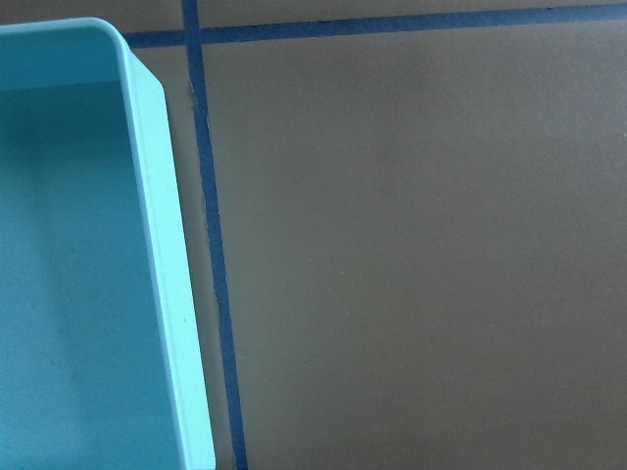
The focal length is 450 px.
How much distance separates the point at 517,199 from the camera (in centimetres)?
33.8

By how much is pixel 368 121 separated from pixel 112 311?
0.232 metres

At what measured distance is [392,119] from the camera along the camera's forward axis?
0.323 m

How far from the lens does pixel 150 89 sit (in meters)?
0.265

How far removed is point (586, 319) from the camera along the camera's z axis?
0.359 meters

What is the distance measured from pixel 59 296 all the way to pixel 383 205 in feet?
0.804

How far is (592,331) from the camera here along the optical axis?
361 mm

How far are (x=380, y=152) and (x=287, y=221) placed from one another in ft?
0.276

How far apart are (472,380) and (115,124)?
1.082ft

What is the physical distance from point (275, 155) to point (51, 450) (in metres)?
0.286

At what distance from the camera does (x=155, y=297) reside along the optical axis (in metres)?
0.234

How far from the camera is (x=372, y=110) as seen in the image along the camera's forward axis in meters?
0.321

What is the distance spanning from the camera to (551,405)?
1.214 ft

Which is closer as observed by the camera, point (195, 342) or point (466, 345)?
point (195, 342)

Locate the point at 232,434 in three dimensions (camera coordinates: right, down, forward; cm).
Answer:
(-6.5, 15.9, 35.8)

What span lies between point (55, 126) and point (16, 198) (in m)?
0.058

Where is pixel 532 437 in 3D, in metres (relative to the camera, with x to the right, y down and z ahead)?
(0.180, 0.169, 0.374)

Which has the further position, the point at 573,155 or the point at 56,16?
the point at 573,155

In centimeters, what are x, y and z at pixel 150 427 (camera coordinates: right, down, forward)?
(-12.7, 15.0, 35.0)

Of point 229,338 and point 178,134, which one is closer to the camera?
point 178,134

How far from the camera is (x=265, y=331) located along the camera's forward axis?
346 millimetres
